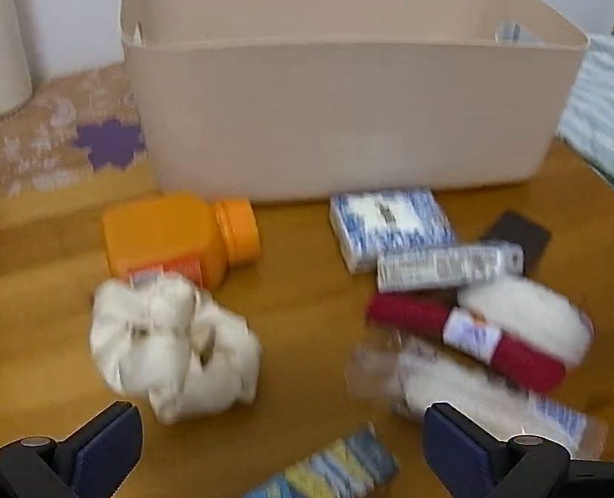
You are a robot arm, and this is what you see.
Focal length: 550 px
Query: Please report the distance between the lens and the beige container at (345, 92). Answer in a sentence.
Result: It's 287 millimetres away.
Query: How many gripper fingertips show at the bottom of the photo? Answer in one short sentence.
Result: There are two gripper fingertips.
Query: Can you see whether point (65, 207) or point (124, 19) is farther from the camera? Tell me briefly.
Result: Point (65, 207), by depth.
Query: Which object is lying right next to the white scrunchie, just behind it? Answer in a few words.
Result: An orange bottle
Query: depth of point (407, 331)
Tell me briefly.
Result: 269 millimetres, roughly.
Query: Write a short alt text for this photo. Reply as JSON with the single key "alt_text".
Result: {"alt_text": "Small household items scattered on a wooden surface in front of a large beige bin, with two dark gripper tips at the bottom edge."}
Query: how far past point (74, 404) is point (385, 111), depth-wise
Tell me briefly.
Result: 59 millimetres.
